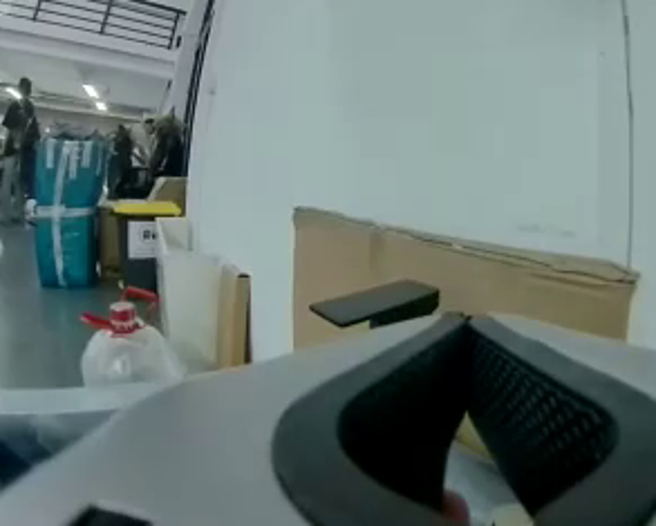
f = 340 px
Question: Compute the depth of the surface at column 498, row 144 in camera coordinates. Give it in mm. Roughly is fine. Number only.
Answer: 286

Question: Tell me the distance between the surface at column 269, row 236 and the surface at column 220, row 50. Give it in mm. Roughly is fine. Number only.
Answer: 1337

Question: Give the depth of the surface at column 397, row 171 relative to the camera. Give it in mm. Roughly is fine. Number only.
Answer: 434

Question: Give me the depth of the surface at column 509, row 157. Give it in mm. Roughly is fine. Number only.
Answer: 277

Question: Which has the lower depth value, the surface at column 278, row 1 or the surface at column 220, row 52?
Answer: surface at column 278, row 1

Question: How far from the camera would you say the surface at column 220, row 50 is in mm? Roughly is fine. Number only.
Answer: 1634

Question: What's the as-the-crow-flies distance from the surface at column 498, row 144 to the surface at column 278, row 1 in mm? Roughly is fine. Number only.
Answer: 978

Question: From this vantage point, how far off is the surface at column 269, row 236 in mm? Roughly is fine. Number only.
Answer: 884

